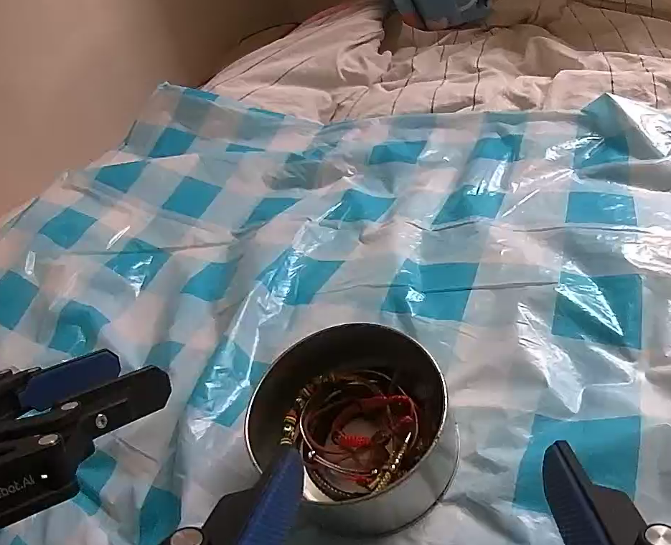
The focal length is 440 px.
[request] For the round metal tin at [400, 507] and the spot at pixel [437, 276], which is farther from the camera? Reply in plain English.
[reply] Comparing the spot at pixel [437, 276] and the round metal tin at [400, 507], the more distant object is the spot at pixel [437, 276].
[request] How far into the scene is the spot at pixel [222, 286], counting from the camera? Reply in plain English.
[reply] The camera sees the spot at pixel [222, 286] at a depth of 15.4 in.
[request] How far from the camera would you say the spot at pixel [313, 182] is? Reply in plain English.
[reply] Seen from the camera, the spot at pixel [313, 182] lies at a depth of 19.5 in.
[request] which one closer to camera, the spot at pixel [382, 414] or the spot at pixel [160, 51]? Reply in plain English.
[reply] Of the spot at pixel [382, 414] and the spot at pixel [160, 51], the one in front from the camera's view is the spot at pixel [382, 414].
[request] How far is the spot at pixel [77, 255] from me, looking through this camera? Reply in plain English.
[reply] The spot at pixel [77, 255] sits 16.5 in from the camera.
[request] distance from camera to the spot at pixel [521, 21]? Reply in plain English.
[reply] The estimated depth of the spot at pixel [521, 21] from the camera is 30.4 in.
